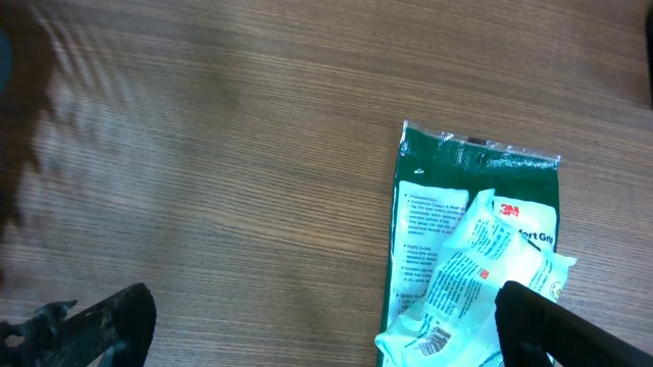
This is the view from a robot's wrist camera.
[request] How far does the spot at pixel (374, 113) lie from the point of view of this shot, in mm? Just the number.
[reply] 251
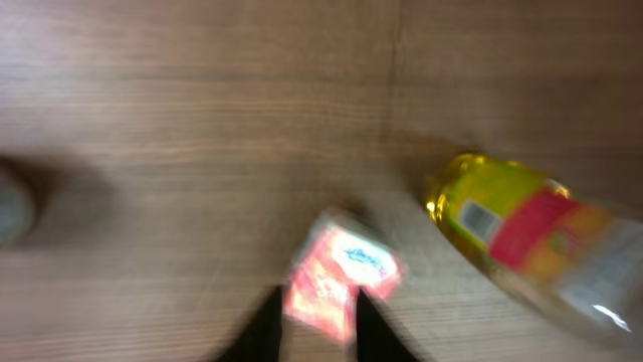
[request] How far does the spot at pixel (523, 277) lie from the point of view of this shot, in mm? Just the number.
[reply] 148
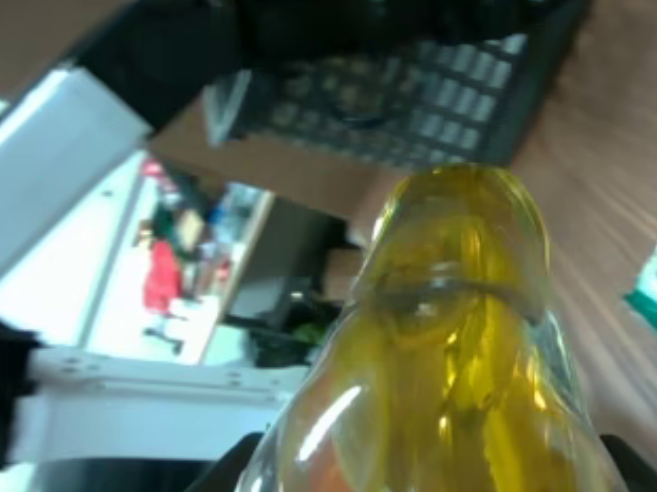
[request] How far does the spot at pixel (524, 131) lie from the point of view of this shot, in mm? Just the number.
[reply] 662
